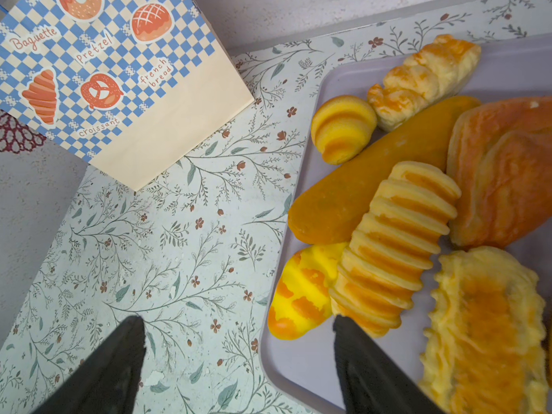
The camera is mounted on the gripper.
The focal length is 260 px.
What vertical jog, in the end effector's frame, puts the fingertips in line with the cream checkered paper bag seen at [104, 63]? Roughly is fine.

6 centimetres up

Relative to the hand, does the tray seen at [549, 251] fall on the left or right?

Right

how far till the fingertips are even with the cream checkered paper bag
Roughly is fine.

Around 32 centimetres

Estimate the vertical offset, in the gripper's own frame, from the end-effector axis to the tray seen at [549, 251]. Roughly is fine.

5 centimetres down

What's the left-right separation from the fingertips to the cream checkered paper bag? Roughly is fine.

18 centimetres left

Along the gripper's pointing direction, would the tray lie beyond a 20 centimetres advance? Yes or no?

No

